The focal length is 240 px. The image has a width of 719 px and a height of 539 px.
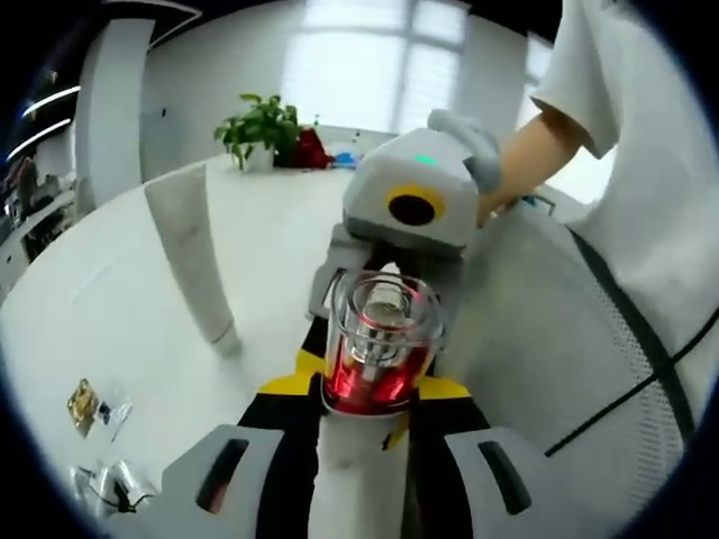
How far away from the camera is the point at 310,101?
1.93 metres

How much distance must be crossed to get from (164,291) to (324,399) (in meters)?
0.33

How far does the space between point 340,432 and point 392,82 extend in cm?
253.2

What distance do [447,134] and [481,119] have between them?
8.328ft

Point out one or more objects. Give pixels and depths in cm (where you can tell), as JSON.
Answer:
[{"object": "white table", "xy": [124, 314]}, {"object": "bottle", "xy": [380, 337], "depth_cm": 8.1}, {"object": "plant", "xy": [265, 127], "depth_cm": 74.3}, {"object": "white tube", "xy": [194, 262], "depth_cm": 15.4}]

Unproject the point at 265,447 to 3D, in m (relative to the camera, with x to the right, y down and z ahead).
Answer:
(-0.029, 0.053, 0.052)

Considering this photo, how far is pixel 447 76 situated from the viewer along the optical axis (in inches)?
65.88

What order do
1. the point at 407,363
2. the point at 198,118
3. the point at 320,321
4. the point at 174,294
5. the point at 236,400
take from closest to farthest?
the point at 407,363 < the point at 320,321 < the point at 236,400 < the point at 174,294 < the point at 198,118

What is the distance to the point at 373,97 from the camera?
74.16 inches

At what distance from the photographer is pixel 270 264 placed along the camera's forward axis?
1.201 feet

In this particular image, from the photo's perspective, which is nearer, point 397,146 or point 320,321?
point 397,146

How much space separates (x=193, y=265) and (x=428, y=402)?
18.3 cm

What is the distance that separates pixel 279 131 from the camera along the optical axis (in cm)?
79.5

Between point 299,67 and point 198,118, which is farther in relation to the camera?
point 198,118

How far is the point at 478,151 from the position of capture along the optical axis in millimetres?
104

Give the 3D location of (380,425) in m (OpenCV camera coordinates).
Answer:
(0.015, 0.145, 0.187)

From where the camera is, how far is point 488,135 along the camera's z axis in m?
0.11

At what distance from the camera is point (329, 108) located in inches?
77.49
